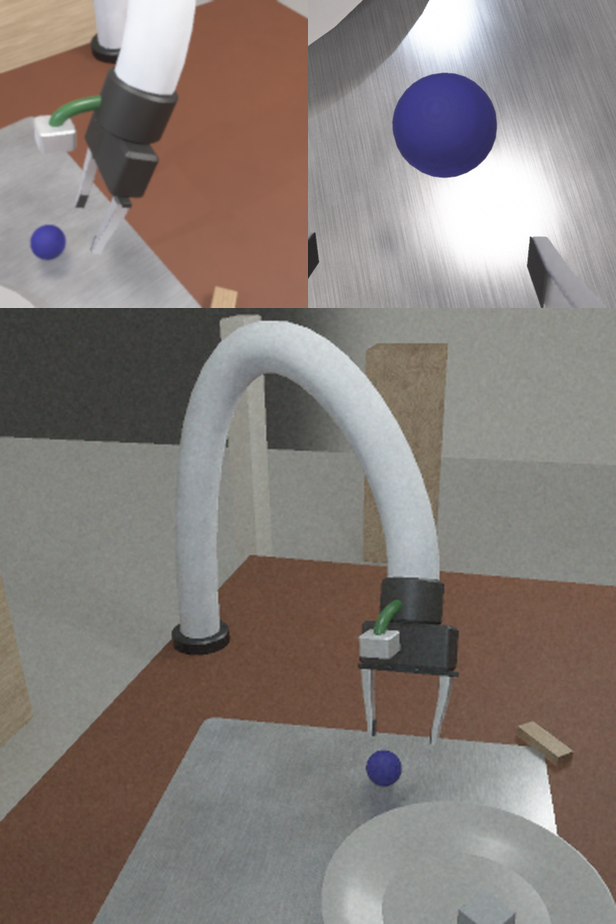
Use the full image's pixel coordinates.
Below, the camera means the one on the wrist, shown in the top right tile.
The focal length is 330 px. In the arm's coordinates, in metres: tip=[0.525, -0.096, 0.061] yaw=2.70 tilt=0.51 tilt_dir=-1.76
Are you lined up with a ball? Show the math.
Ball: at (444, 125)
Where the gripper would land: (438, 243)
Error right in the image ~ 0.008 m
Error up in the image ~ 0.041 m
Image right, in the arm's axes = (cos(yaw), sin(yaw)) = (cos(2.70), sin(2.70)) = (-0.904, 0.427)
Image up, in the arm's axes = (-sin(yaw), cos(yaw)) = (-0.427, -0.904)
Move = error right * image right + error up * image up = 0.008 * (-0.904, 0.427) + 0.041 * (-0.427, -0.904) = (-0.025, -0.034) m
Target = tip + move = (0.525, -0.096) + (-0.025, -0.034) = (0.500, -0.130) m
Length of the move = sqrt((-0.025)**2 + (-0.034)**2) = 0.042 m
Lined up (within 0.02 m)? 0.042 >= 0.02, so no
